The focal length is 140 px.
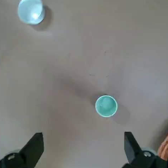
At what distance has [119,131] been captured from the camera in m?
0.548

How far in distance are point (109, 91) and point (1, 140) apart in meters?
0.592

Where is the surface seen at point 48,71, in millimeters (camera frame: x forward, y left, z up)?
(638, 162, 57)

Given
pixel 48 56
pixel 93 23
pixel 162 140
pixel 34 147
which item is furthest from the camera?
pixel 48 56

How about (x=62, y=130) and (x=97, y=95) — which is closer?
(x=97, y=95)

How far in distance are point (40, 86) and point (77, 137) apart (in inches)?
11.26

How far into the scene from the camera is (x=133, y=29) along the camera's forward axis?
538 millimetres

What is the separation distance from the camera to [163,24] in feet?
1.668

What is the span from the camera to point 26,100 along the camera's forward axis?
0.667 meters

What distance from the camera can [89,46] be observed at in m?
0.587

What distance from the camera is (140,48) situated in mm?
530

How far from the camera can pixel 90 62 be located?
585 millimetres

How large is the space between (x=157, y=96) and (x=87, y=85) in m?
0.281

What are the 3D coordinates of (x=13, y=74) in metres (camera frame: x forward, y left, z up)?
(0.689, 0.341, 0.048)

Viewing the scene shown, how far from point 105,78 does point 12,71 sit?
45.6 centimetres

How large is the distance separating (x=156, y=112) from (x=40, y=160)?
0.554 m

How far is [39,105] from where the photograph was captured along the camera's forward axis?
648mm

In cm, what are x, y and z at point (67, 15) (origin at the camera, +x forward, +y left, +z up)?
(61.7, 7.5, 30.7)

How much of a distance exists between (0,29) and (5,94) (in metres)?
0.325

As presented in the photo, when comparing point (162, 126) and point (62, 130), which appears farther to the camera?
point (62, 130)

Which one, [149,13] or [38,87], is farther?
[38,87]

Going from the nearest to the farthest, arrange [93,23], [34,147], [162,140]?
[34,147] < [162,140] < [93,23]

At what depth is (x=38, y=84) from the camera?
651mm
